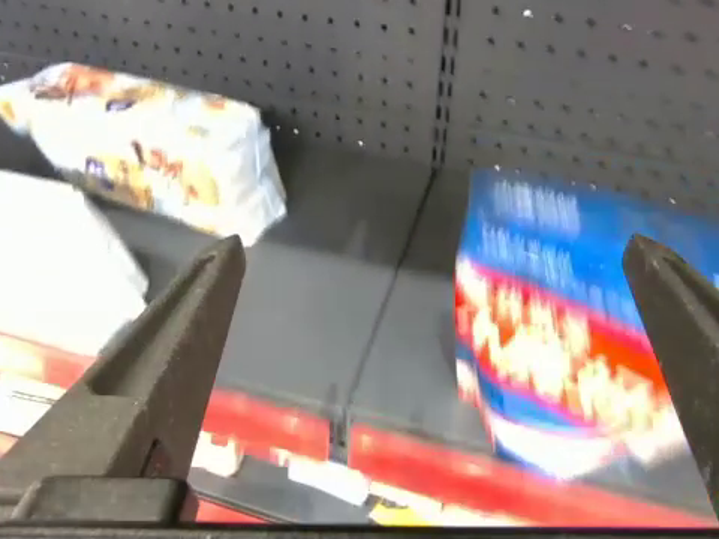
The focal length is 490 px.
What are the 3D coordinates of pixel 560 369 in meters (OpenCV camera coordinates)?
(0.097, 0.048, 0.233)

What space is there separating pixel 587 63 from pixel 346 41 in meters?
0.218

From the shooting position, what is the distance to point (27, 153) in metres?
0.596

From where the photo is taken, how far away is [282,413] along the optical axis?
1.106 feet

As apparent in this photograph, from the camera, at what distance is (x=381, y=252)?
429mm

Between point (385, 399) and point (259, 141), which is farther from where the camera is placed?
point (259, 141)

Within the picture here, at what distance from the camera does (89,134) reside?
1.326 feet

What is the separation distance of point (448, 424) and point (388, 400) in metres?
0.043

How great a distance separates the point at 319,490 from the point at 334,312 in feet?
1.360

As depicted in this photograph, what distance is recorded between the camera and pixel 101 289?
0.368 m

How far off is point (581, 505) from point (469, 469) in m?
0.068

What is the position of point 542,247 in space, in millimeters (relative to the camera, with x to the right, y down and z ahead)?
(78, -9, 206)

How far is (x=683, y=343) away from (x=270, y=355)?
303mm

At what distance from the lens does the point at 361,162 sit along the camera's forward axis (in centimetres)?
50.9

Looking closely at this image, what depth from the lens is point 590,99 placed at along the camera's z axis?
41.6 centimetres

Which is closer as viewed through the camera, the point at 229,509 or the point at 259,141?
the point at 259,141

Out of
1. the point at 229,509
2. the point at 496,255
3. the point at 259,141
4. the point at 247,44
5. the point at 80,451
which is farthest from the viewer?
the point at 229,509

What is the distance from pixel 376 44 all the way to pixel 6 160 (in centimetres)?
44.4

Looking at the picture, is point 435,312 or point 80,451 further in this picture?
point 435,312

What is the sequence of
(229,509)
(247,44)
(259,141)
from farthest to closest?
(229,509)
(247,44)
(259,141)

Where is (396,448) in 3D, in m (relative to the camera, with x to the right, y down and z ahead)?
(0.023, 0.113, 0.312)

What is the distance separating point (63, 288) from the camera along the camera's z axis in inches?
13.88

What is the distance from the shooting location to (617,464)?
0.956 ft
